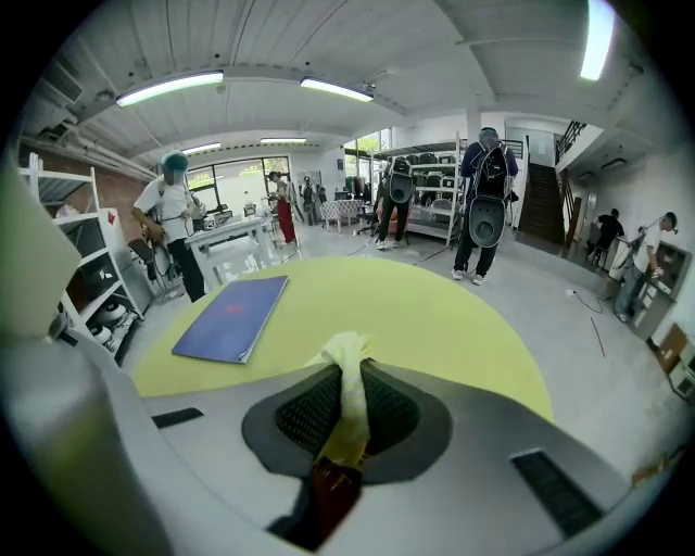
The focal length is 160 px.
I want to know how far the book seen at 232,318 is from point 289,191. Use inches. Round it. approximately 137 inches
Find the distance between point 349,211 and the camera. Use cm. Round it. approximately 396 centimeters
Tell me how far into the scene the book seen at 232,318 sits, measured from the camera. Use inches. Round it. approximately 9 inches
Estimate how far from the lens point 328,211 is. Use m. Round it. approximately 4.01 meters
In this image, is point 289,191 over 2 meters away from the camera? yes
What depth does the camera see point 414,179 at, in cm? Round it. approximately 277 centimeters
